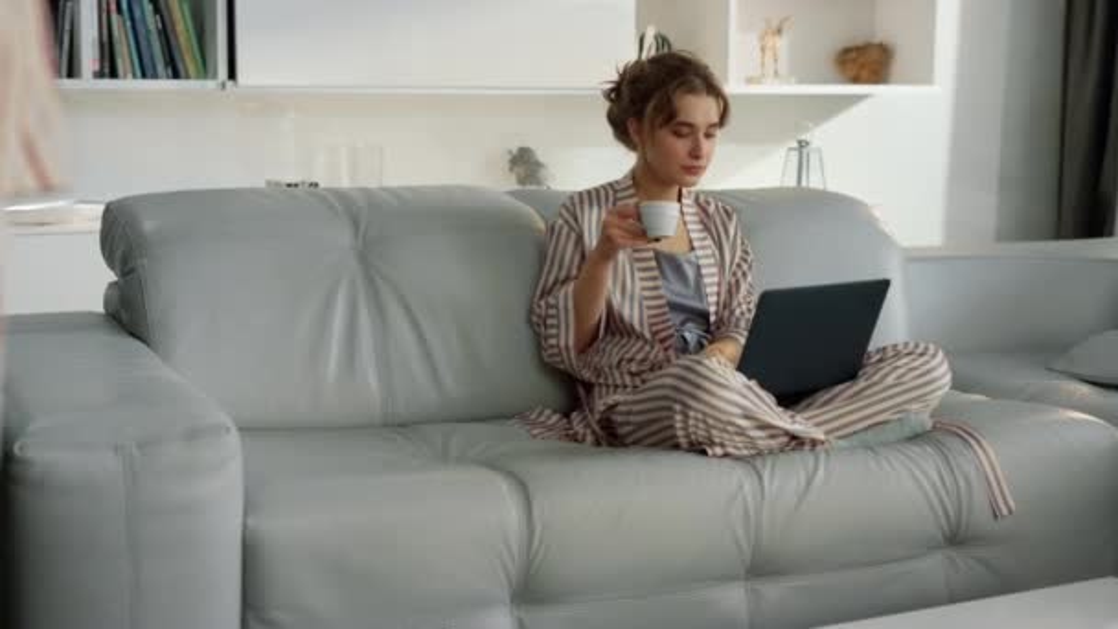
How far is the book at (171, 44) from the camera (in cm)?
382.0
